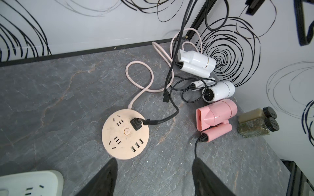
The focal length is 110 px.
Tell me whether the round beige socket hub seen at (126, 135) is left or right of the end effector.
A: right B: left
B
Is the pink blow dryer seen at (216, 117) less than 0.2 m from where the fingers end?
A: No B: Yes
A
Report the distance the round beige socket hub seen at (126, 135) lies ahead of the fingertips along the gripper's heading.
A: 0.129 m B: 0.067 m
A
Q: fingertip offset to the white blow dryer seen at (195, 63) in gripper frame?
A: 0.161 m to the left, 0.006 m up, 0.393 m forward B: 0.161 m to the right, 0.006 m up, 0.393 m forward
B
